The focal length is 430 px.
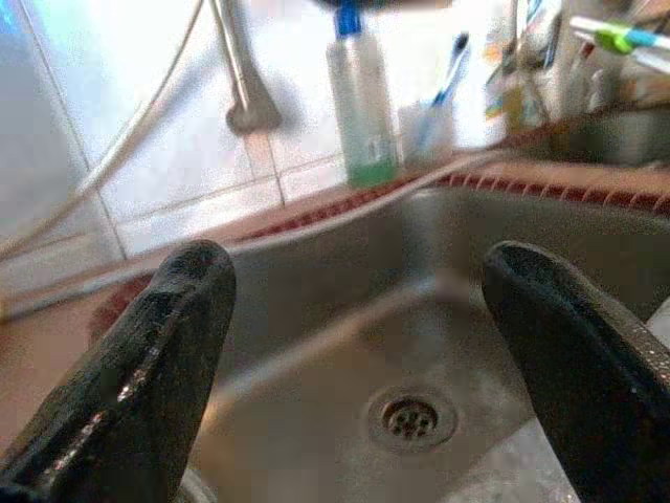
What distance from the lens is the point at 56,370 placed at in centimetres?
25.9

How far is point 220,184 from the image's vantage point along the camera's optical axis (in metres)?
0.47

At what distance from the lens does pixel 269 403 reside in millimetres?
411

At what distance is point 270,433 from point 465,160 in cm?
37.5

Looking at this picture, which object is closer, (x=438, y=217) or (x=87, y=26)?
(x=87, y=26)

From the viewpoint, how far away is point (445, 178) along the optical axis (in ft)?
1.67

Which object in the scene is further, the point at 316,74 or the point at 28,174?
the point at 316,74

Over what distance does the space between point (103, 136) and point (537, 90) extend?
0.61 metres

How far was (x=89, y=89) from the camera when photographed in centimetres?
38.7

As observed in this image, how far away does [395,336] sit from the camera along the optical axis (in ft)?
1.58

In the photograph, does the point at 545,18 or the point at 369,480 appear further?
the point at 545,18

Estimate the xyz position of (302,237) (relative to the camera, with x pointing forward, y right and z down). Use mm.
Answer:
(432, -37, -13)

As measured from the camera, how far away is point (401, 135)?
0.57 m

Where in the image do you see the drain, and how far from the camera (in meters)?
[410,418], 0.387 meters

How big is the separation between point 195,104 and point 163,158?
0.213 feet

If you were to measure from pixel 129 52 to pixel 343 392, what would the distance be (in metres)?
0.38

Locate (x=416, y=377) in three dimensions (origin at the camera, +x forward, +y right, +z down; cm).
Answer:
(42.7, 7.8, 12.8)

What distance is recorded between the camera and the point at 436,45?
54.6 centimetres
